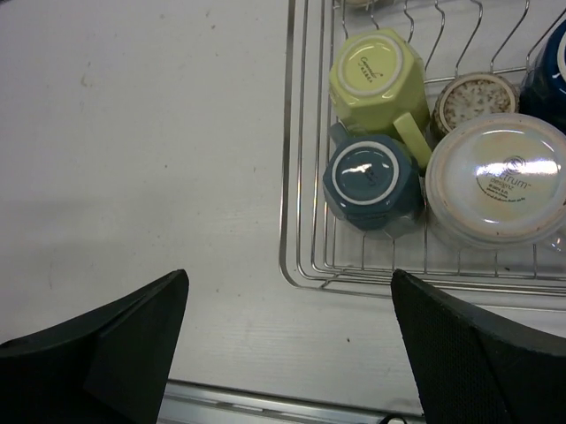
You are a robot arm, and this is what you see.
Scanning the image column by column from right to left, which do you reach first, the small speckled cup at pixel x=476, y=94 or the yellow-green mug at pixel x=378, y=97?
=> The small speckled cup.
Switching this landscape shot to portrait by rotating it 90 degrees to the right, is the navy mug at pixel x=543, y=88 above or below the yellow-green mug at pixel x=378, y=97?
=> Below.
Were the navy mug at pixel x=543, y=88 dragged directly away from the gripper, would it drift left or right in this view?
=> Right.
